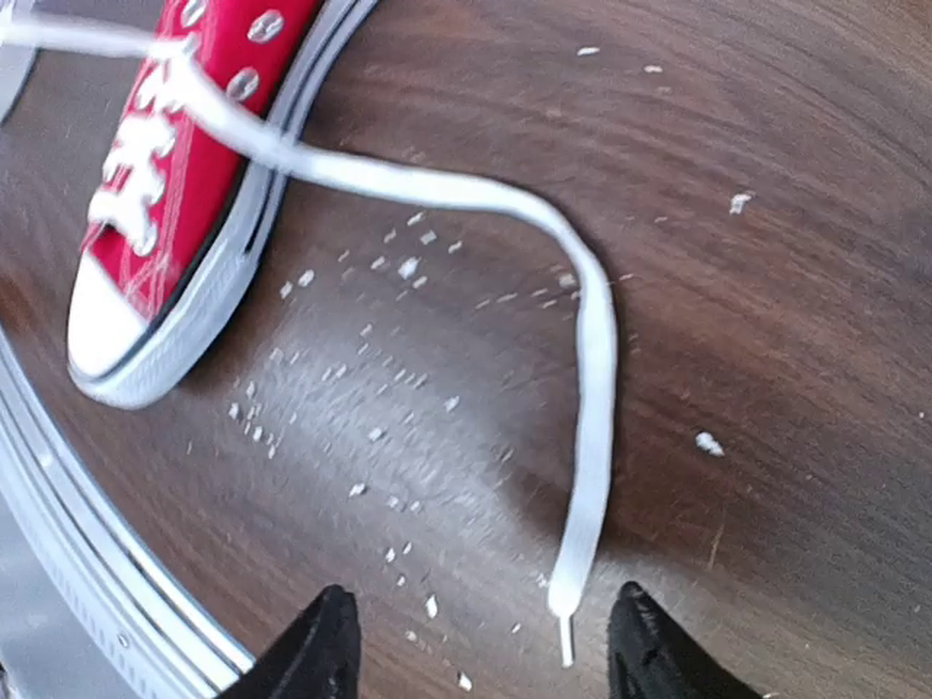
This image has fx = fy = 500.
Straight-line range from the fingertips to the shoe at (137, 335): 138mm.
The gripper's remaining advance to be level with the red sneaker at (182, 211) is 77mm.
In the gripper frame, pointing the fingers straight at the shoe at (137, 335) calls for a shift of 115mm left and 34mm up.
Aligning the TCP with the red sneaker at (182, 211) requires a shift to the left.
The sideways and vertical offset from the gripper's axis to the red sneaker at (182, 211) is 94mm left and 72mm up.
